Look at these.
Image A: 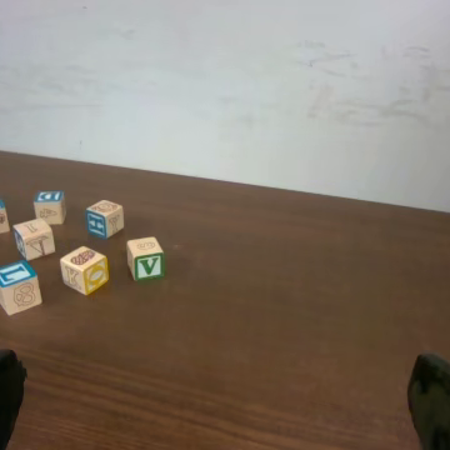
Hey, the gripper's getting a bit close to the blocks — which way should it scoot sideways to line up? Left
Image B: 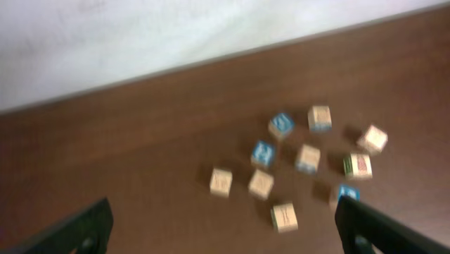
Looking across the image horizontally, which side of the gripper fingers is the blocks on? Right
